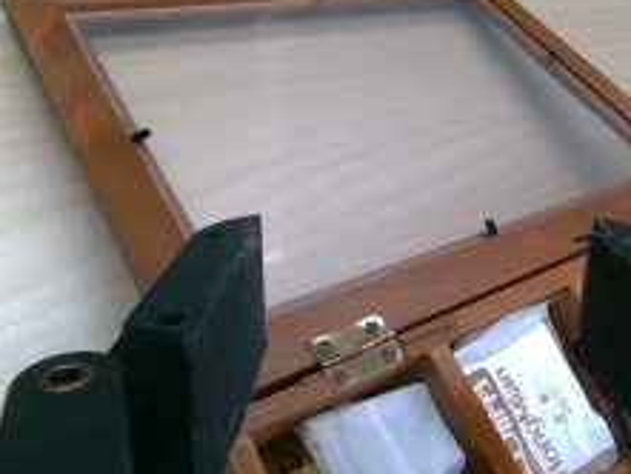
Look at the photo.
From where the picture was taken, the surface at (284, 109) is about 277 millimeters away.
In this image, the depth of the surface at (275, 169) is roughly 258 millimeters.
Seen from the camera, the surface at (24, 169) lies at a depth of 224 millimeters.
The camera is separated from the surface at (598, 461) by 189 millimeters.
